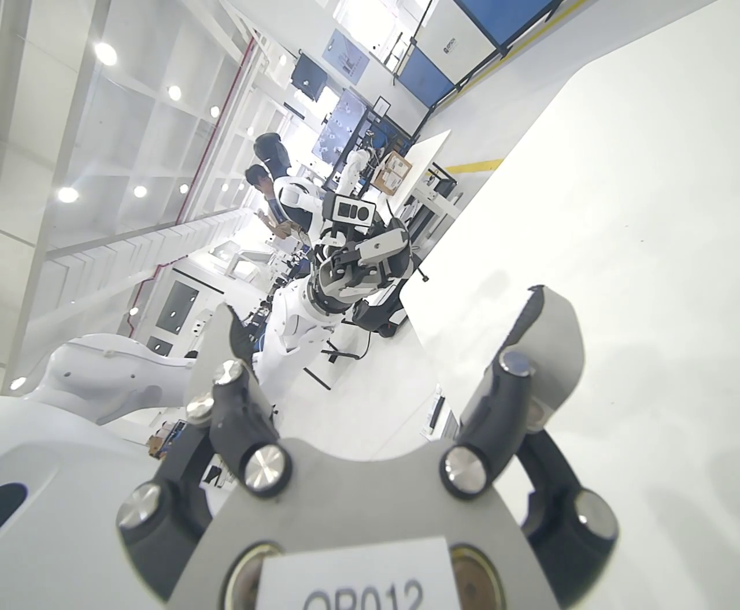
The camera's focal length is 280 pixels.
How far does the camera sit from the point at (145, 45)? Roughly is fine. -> It's 339 centimeters away.
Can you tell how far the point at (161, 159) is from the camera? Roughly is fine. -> Its depth is about 456 centimeters.
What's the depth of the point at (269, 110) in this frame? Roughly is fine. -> It's roughly 554 centimeters from the lens.
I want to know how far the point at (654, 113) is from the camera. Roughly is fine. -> I'd say 31 centimeters.
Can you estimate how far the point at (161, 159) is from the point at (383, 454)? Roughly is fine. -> roughly 588 centimeters
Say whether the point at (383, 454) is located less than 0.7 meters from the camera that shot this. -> No.
